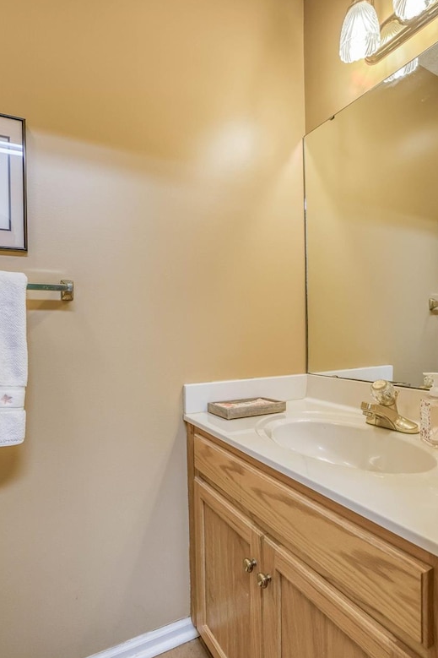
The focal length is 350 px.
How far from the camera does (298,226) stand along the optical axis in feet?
4.93

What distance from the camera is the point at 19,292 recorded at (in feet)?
2.92

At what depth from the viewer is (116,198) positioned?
1120 mm

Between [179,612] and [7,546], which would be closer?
[7,546]

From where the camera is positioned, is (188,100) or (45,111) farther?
(188,100)

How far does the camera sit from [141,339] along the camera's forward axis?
1.16 meters

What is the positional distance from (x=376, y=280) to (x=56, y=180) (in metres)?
1.08

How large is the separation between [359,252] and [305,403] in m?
0.60

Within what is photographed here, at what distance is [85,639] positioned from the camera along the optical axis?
41.5 inches

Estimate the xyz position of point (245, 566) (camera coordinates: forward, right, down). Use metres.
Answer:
(0.88, 0.07, 0.61)

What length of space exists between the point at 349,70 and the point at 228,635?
1887 millimetres

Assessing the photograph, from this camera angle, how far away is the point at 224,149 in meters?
1.32

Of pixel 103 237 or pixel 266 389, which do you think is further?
pixel 266 389

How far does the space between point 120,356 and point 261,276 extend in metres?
0.63

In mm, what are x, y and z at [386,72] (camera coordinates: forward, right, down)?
(1190, 532, -821)

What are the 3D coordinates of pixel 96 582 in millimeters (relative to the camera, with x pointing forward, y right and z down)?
(1072, -392, 810)

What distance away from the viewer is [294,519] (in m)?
0.73

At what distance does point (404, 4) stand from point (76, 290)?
126 cm

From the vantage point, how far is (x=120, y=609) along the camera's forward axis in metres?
1.11

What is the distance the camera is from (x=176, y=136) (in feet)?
4.05

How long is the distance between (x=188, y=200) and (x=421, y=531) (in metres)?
1.12
